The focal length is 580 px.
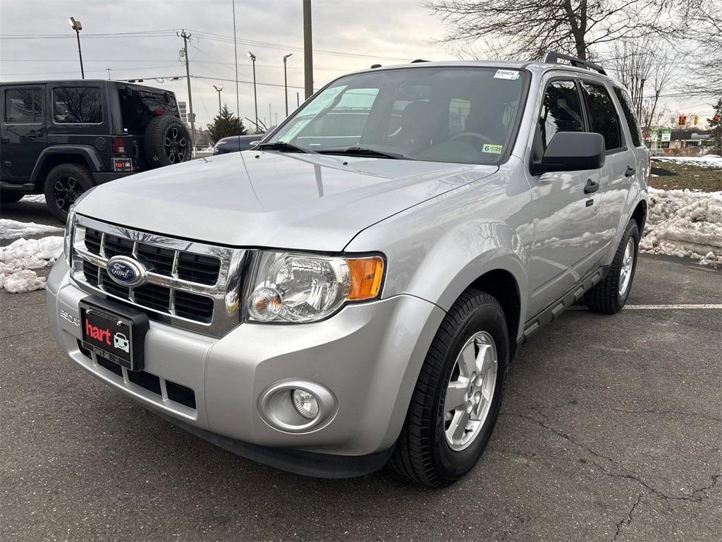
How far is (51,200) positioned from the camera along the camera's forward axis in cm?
841

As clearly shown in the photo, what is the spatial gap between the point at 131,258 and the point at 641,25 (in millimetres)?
16062

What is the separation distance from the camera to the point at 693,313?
4.79m

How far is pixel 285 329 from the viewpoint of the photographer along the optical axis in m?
1.83

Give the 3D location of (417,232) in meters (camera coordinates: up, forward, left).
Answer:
(0.13, 2.01, -0.19)

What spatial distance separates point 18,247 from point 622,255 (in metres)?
5.71

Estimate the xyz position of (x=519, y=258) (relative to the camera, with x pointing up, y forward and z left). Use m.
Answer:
(0.05, 2.57, -0.70)

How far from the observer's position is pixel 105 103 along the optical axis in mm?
8070

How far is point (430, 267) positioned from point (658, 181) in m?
15.2

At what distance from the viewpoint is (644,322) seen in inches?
180

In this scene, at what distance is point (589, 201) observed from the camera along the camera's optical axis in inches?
136

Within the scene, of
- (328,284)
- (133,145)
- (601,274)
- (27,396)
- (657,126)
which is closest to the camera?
(328,284)

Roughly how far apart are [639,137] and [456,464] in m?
3.69

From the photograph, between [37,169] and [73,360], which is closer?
[73,360]

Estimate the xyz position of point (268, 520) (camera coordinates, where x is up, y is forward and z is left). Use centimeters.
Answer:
(-93, 217, 34)

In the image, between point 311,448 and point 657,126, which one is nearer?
point 311,448

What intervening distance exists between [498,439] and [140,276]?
1.78 metres

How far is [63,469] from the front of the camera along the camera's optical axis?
7.98ft

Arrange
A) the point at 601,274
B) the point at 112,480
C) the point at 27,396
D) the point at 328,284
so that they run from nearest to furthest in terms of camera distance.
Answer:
the point at 328,284, the point at 112,480, the point at 27,396, the point at 601,274

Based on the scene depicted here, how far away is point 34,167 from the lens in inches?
332

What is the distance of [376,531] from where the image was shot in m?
2.13

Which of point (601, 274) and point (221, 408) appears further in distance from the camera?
point (601, 274)

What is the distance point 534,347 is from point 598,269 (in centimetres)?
72
